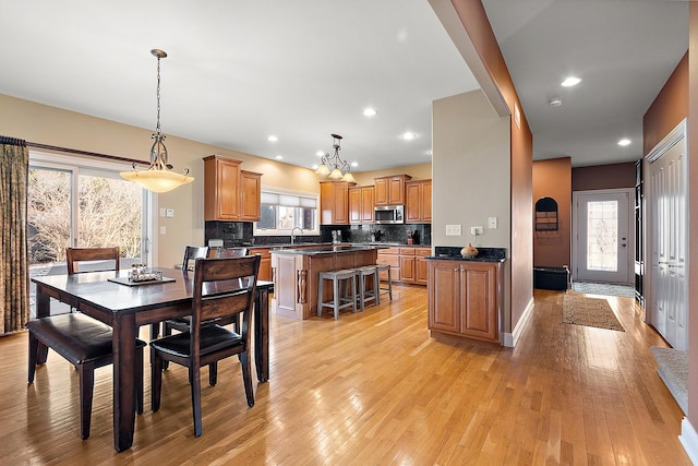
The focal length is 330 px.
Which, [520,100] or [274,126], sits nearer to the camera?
[520,100]

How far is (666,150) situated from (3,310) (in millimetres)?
7261

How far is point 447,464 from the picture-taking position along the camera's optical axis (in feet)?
5.36

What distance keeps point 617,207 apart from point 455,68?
6695 millimetres

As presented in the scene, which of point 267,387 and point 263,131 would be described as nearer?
point 267,387

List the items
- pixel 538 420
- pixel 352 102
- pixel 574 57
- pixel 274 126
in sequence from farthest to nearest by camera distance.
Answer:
pixel 274 126 → pixel 352 102 → pixel 574 57 → pixel 538 420

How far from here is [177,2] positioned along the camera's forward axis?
2227 millimetres

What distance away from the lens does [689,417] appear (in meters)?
1.78

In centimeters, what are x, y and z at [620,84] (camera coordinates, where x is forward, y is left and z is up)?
(352, -289, 158)

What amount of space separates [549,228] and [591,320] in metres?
3.24

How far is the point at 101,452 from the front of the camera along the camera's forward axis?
67.7 inches

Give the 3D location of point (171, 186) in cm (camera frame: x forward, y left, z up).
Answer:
(296, 159, 42)

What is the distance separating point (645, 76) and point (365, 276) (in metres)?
4.20

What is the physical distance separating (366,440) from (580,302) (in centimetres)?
503

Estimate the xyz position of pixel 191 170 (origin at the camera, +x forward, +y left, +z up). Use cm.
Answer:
(542, 259, 102)

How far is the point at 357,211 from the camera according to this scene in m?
8.01

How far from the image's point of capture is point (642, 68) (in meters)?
3.17

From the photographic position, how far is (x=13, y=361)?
291 centimetres

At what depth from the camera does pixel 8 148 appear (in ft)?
11.7

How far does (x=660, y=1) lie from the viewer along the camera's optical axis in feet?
7.38

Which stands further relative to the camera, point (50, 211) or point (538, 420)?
point (50, 211)

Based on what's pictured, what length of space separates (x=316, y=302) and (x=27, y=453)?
3.07m

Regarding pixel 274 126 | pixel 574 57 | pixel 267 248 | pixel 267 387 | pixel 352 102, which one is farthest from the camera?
pixel 267 248
